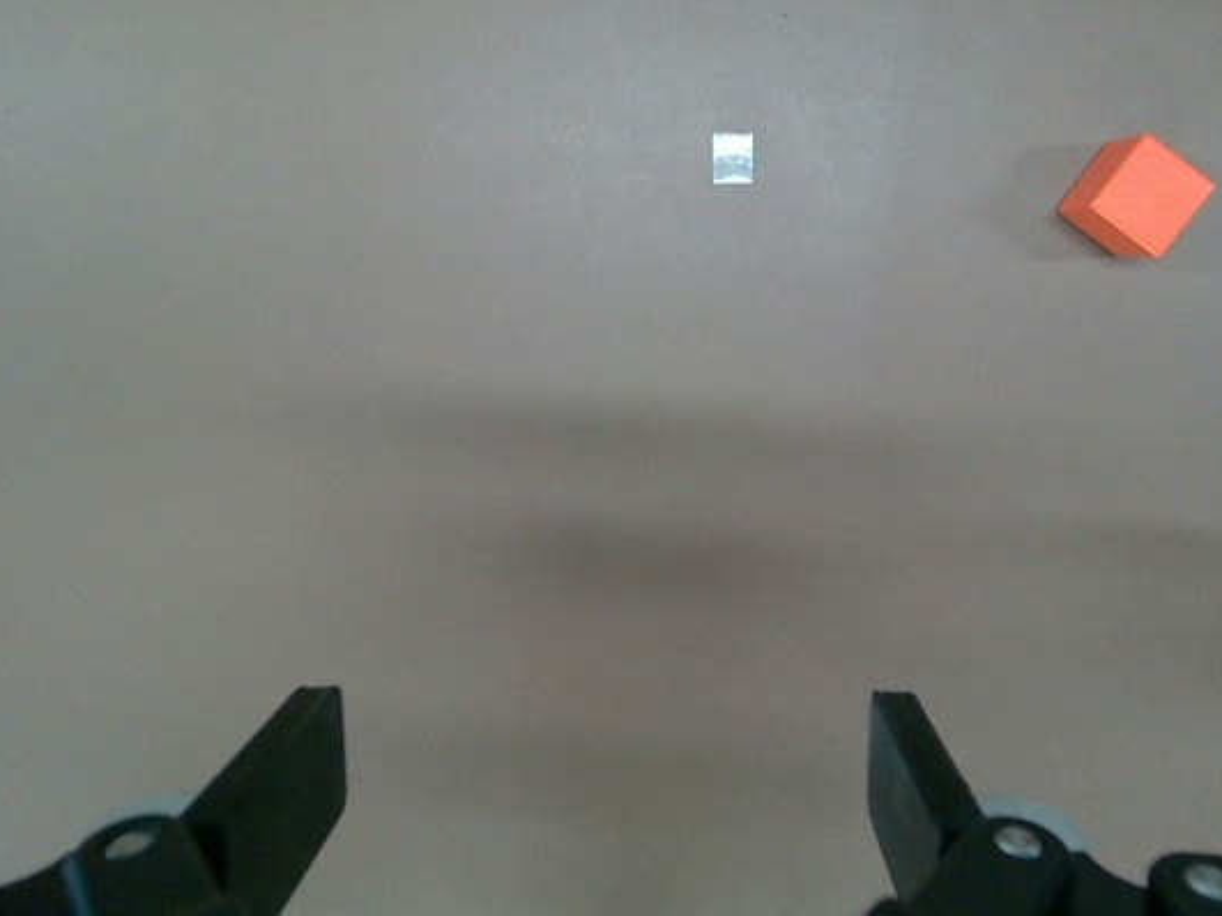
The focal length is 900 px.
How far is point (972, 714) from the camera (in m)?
0.578
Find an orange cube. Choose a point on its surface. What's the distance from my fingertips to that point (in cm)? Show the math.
Where the fingertips would meet: at (609, 710), depth ≈ 16.4 cm
Orange cube: at (1135, 196), depth ≈ 48.0 cm
Ahead = object depth − fingertip depth = 48.0 − 16.4 = 31.6 cm
Right of the fingertips ≈ 26.5 cm
Down from the fingertips ≈ -15.8 cm
Total distance = √(ahead² + right² + down²) = √(31.6² + 26.5² + (-15.8)²) = 44.2 cm
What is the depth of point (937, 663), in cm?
57.3
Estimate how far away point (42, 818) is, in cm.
61.1
